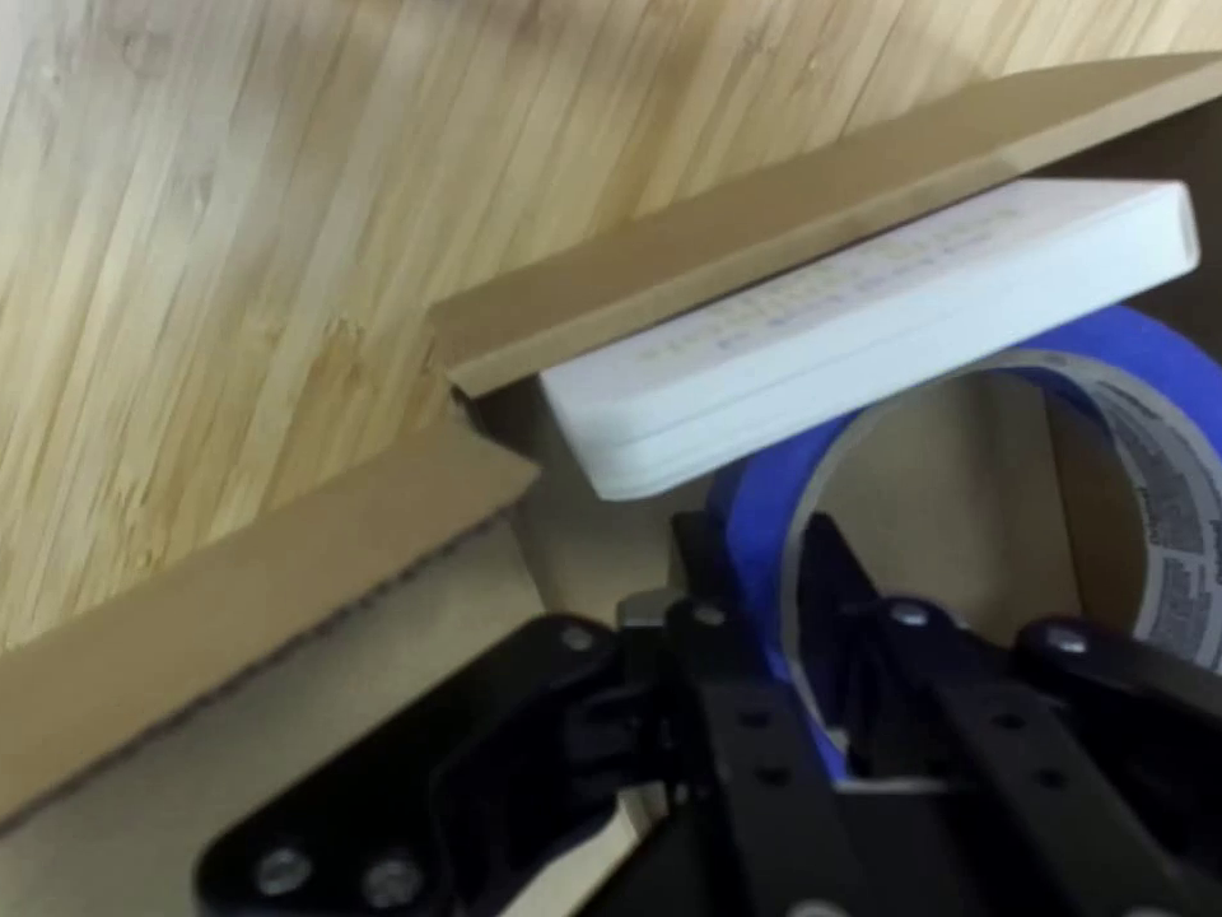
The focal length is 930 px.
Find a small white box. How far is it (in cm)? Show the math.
Pixel: (872, 336)
Edges: (568, 445), (1190, 195)
Size in the image = √((1190 − 568)² + (445 − 195)²) = 670 px
Physical size ≈ 9.5 cm
Depth = focal length × physical size / size in the image = 930 × 9.5 / 670 = 13.2 cm
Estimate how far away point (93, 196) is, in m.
0.195
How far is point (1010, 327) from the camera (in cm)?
13.6
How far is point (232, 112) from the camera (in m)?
0.196
